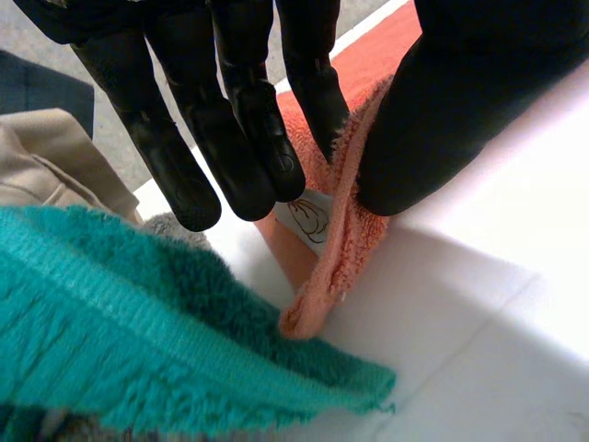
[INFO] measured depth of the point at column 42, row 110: 19.0 centimetres
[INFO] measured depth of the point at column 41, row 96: 19.2 centimetres
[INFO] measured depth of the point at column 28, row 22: 45.5 centimetres
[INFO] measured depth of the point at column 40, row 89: 19.3 centimetres
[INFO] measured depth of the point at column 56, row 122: 17.9 centimetres
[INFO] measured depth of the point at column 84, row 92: 20.6 centimetres
